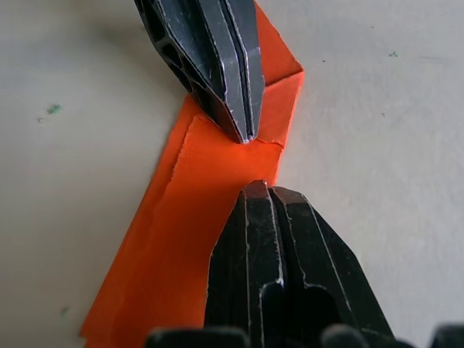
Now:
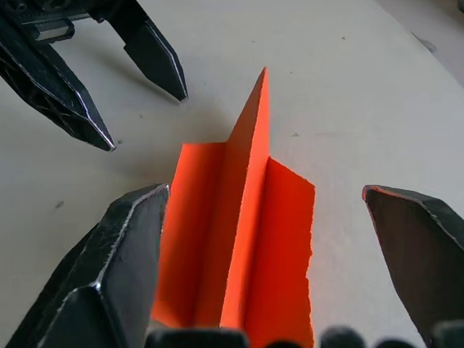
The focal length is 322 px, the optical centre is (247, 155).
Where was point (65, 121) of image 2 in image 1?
moved
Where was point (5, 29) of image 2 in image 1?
moved
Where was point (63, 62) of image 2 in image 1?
moved
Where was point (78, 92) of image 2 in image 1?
moved
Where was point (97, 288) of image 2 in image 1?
on the gripper
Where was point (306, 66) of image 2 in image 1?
out of view
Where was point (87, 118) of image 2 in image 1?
moved
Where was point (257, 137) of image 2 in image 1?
moved
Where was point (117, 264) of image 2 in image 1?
on the gripper
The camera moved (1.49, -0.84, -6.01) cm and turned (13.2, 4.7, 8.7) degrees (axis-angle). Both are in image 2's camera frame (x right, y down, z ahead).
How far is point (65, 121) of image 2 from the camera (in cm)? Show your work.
Same point in image 1: it moved, so can't triangulate
Depth by eye ≈ 13.4 cm
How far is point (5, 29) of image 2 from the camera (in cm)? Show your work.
Same point in image 1: it moved, so can't triangulate
Depth by eye ≈ 12.4 cm
